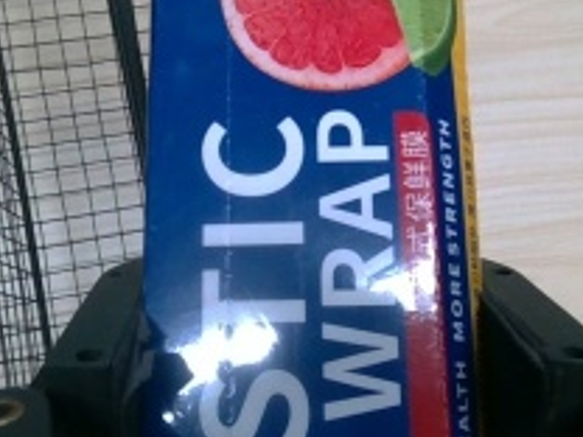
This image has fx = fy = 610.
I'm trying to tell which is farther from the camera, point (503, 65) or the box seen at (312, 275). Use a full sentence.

In terms of distance to the camera, between point (503, 65) and the box seen at (312, 275) the larger belongs to point (503, 65).

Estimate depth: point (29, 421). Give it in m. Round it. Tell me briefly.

The camera sees point (29, 421) at a depth of 0.06 m.

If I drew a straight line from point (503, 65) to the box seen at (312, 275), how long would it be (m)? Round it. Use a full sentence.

The box seen at (312, 275) lies at a distance from point (503, 65) of about 0.35 m.

